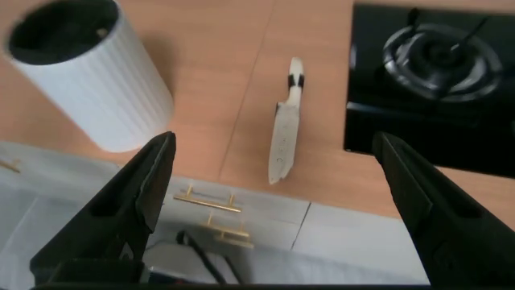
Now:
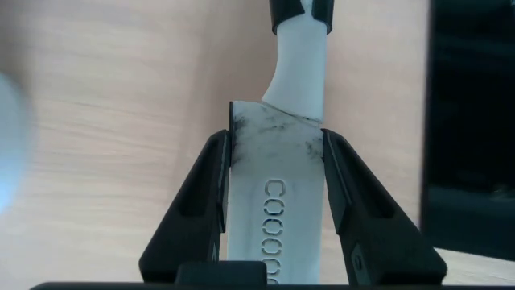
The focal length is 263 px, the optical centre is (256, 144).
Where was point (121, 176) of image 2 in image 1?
[203, 118]
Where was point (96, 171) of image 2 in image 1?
[192, 116]
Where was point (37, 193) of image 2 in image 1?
[163, 124]
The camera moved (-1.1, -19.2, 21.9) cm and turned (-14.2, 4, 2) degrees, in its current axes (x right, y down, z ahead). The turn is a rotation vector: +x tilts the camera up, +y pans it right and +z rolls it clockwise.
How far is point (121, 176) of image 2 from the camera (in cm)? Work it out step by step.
Match in image 1: (203, 118)
Lens distortion: small
Corrected for the turn = (203, 118) rotated by (14.2, -4, -2) degrees = (178, 50)
Parallax in y = 50 − 176 = -126 px
Pixels from centre = 50 − 144 = -94 px
Depth = (focal length × move down − pixels from centre × move ahead) ÷ parallax = (263 × (-19.2) − (-94) × 21.9) ÷ (-126) = (-5049.6 − (-2058.6)) ÷ (-126) = -2991 ÷ (-126) = 23.7 cm
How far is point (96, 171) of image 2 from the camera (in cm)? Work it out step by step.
Match in image 1: (192, 116)
Lens distortion: small
Corrected for the turn = (192, 116) rotated by (14.2, -4, -2) degrees = (165, 48)
Parallax in y = 48 − 171 = -123 px
Pixels from centre = 48 − 144 = -96 px
Depth = (focal length × move down − pixels from centre × move ahead) ÷ parallax = (263 × (-19.2) − (-96) × 21.9) ÷ (-123) = (-5049.6 − (-2102.4)) ÷ (-123) = -2947.2 ÷ (-123) = 24.0 cm
